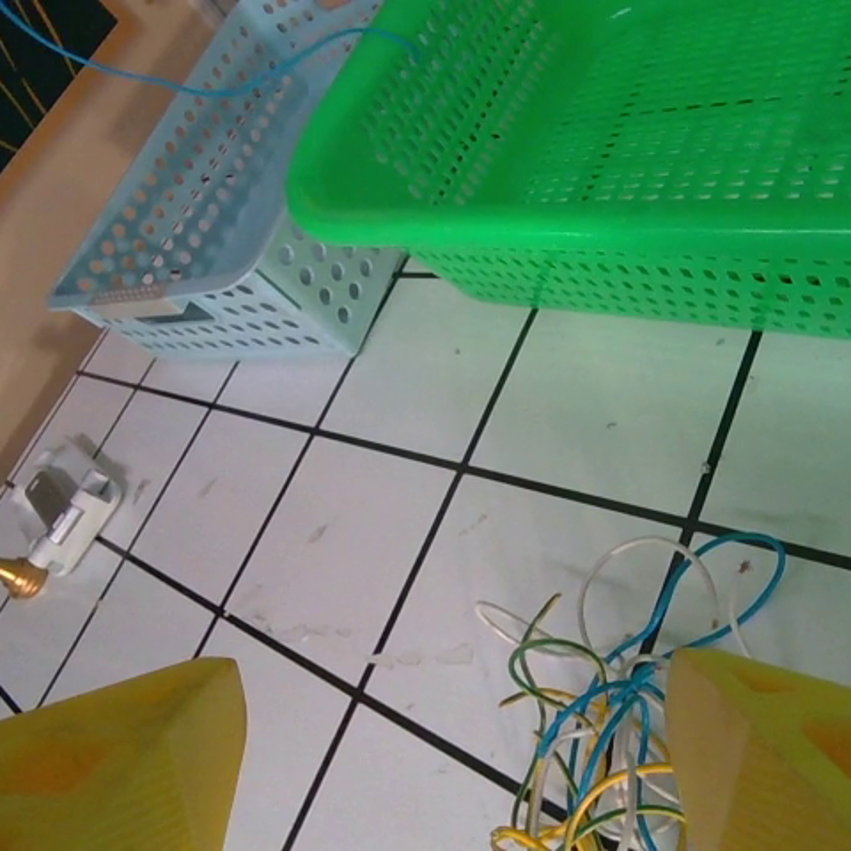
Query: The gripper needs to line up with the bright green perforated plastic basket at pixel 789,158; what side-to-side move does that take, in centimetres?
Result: right by 13.9 cm
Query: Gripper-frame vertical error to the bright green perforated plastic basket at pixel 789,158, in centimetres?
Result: up by 4.7 cm
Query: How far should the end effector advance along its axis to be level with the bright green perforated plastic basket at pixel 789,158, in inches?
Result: 9.0 in
